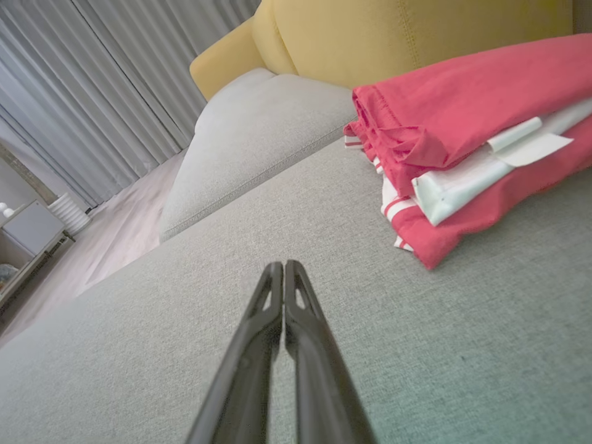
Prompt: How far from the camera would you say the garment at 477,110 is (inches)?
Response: About 7.5 inches.

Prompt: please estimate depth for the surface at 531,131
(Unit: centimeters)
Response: About 16.6 centimeters.

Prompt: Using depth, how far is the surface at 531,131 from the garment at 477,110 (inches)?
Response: About 1.3 inches.

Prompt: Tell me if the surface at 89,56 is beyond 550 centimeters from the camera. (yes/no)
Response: No.

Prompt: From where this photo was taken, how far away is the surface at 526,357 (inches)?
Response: About 5.0 inches.

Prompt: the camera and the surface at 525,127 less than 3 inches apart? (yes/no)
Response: No.

